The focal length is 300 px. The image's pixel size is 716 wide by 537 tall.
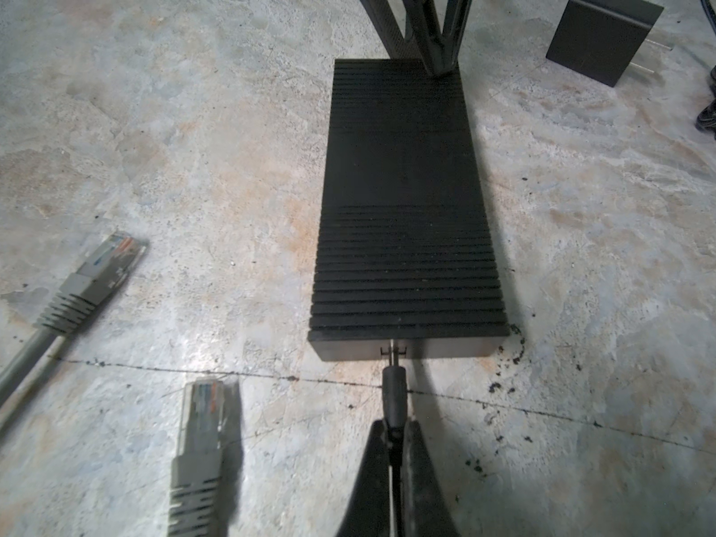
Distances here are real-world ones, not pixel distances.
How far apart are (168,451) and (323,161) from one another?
0.441 feet

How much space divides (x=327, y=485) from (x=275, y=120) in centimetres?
17.4

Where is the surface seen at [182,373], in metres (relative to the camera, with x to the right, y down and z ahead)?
(-0.066, 0.038, 0.127)

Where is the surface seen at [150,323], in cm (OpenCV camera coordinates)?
(-8.4, 2.1, 13.7)

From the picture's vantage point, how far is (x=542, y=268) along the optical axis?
129 millimetres

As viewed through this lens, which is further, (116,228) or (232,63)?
(232,63)

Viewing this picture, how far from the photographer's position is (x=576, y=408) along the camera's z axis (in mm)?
105

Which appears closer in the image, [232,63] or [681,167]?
[681,167]

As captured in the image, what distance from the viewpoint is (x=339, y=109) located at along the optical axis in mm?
146

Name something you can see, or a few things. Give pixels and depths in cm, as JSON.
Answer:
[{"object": "switch port", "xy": [391, 349], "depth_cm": 10.2}]

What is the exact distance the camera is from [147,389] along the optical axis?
12.6 cm

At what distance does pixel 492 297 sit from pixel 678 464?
0.086 meters

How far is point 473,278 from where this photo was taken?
103 mm

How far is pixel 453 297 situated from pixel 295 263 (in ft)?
0.246

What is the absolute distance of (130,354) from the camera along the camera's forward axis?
0.133 m

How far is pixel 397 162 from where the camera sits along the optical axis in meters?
0.130

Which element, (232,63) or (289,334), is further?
(232,63)

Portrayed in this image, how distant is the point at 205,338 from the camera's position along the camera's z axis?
0.132 metres
